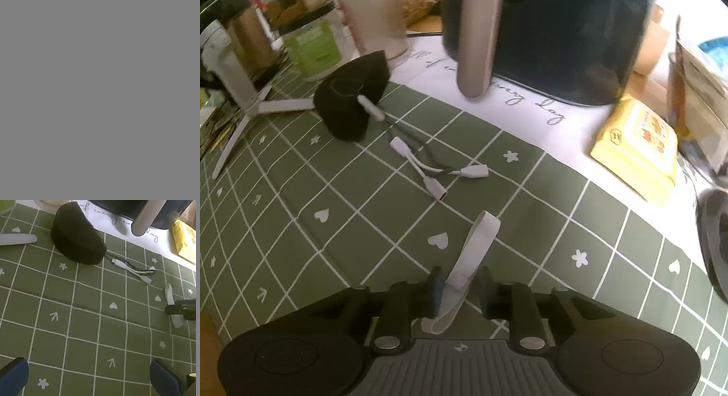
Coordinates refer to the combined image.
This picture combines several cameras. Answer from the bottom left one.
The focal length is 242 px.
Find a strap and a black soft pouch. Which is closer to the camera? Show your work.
Strap: at (169, 295), depth ≈ 47.2 cm
Black soft pouch: at (76, 239), depth ≈ 38.6 cm
Compare the depths: 38.6 < 47.2
Answer: black soft pouch
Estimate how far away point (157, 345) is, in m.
0.403
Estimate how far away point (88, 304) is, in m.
0.386
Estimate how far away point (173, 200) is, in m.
0.475
